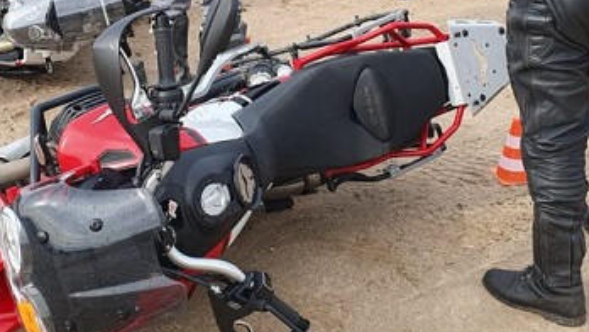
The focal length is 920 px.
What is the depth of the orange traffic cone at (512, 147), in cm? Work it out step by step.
Opposite edges: (513, 117), (519, 186)
True span ≈ 28.5 cm
Span in the image = √((519 - 513)² + (186 - 117)²) = 69 px
Depth = focal length × true span / span in the image = 920 × 28.5 / 69 = 380.0 cm
